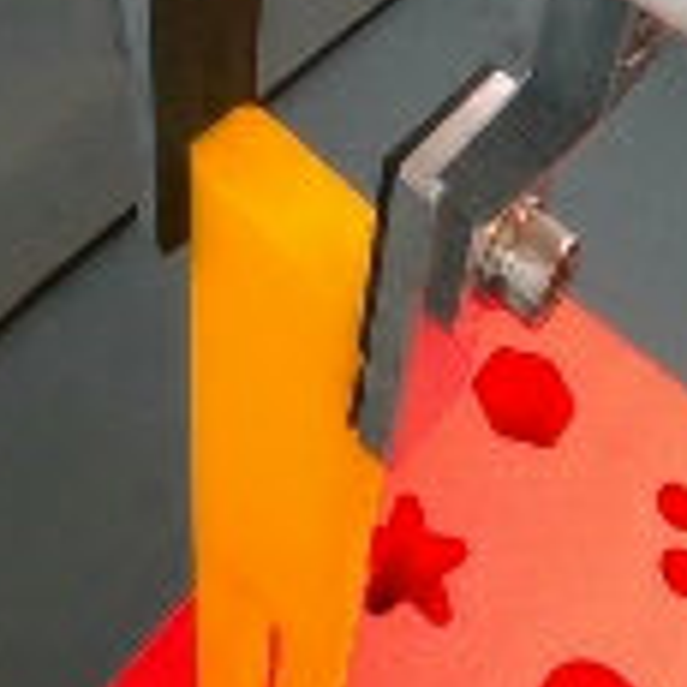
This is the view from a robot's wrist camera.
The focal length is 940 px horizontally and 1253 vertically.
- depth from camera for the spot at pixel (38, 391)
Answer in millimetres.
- About 365 millimetres.
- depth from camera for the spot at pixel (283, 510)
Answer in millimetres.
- About 172 millimetres.
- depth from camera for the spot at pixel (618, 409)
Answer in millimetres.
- About 334 millimetres.
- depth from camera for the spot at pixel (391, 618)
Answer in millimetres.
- About 277 millimetres.
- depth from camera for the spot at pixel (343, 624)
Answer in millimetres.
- About 183 millimetres.
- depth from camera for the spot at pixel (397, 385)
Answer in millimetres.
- About 128 millimetres.
